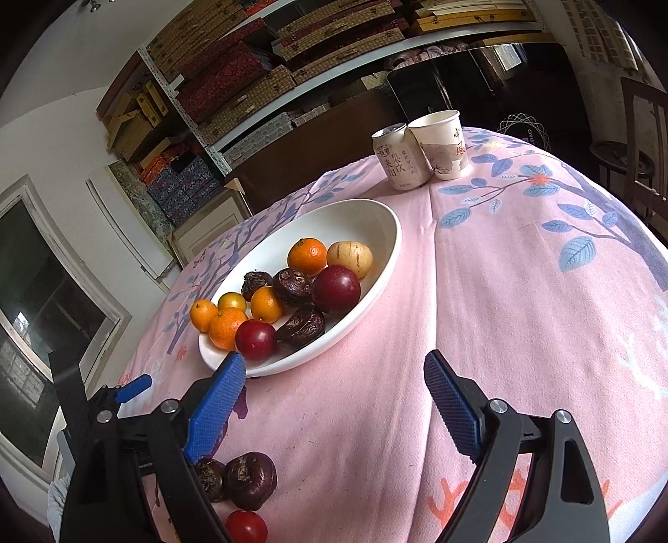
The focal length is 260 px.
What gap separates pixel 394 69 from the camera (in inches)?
31.72

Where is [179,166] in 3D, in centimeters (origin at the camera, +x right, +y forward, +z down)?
(-98.6, 128.0, -75.1)

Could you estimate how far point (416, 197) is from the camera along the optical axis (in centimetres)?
31.7

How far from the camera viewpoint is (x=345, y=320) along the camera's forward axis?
0.171 m

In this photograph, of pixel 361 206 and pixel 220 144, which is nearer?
pixel 361 206

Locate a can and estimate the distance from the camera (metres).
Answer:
(400, 156), 0.306 metres

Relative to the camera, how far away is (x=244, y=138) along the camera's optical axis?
108.6cm

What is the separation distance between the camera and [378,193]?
381mm

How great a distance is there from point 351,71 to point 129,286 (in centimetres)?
162.2

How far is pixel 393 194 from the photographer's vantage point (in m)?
0.356

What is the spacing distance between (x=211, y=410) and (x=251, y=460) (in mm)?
102

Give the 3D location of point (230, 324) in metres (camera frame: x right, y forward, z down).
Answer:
(-0.105, 0.240, 0.039)

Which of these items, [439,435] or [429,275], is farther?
[429,275]

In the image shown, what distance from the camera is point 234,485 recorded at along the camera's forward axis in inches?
5.01

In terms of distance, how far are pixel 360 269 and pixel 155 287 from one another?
1.551 m

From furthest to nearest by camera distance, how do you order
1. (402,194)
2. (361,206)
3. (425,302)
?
(402,194) → (361,206) → (425,302)

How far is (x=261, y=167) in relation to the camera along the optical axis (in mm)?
1140

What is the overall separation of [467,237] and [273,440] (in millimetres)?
238
